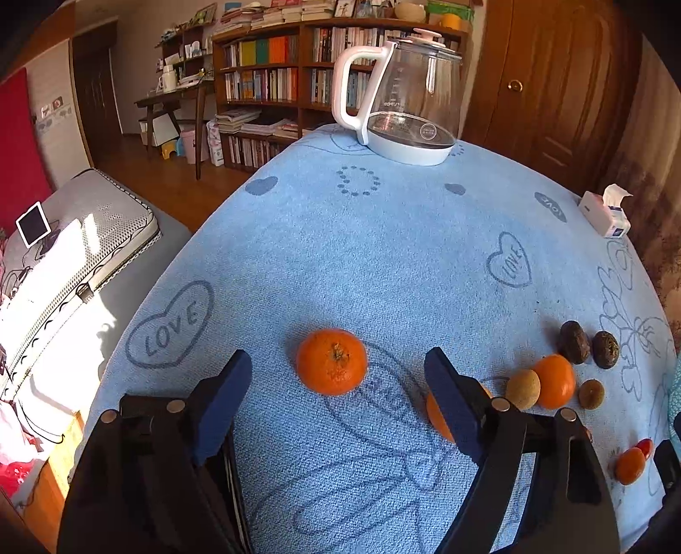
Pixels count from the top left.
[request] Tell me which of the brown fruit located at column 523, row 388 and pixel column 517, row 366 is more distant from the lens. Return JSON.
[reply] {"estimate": "pixel column 517, row 366"}
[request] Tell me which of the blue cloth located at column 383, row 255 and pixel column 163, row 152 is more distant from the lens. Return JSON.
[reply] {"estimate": "pixel column 163, row 152"}
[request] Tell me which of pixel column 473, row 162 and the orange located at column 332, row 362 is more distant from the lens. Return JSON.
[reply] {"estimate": "pixel column 473, row 162"}
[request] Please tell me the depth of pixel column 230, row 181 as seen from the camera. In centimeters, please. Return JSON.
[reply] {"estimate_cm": 170.5}
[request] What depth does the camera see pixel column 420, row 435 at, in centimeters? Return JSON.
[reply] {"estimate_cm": 12.7}
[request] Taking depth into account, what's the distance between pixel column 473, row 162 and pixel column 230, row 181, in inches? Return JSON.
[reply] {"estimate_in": 69.3}
